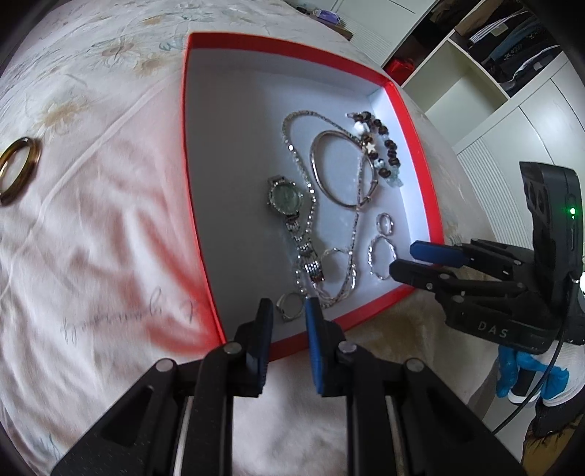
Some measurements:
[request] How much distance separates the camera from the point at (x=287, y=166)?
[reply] 159 mm
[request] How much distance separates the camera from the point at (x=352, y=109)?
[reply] 198 mm
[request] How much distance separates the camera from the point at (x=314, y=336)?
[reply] 87 mm
